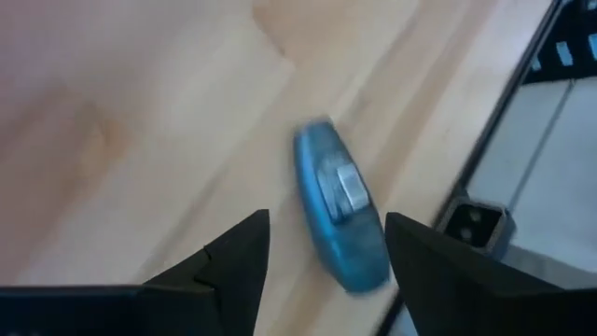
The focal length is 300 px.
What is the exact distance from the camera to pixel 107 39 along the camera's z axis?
0.462 ft

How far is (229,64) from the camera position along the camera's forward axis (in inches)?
6.70

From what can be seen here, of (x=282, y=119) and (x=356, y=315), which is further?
(x=356, y=315)

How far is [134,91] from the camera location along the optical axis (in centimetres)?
14.9

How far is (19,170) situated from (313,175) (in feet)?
0.451

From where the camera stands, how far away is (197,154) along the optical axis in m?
0.167

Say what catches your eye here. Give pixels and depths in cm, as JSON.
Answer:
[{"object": "tube", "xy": [340, 210], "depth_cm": 17.4}]

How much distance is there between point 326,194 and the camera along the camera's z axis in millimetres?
173

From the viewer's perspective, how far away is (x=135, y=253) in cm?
15.8

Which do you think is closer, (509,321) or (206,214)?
(509,321)

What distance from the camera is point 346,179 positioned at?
6.92 inches

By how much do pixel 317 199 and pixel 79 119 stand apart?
12.4 cm

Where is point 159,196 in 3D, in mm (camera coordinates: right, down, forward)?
(-76, 14, 160)

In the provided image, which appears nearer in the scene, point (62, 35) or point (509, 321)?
point (509, 321)

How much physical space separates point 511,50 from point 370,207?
26.2cm

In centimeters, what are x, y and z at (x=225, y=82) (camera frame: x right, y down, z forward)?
(-4.3, -5.0, 17.0)

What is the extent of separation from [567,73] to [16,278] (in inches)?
29.03

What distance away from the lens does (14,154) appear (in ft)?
0.424
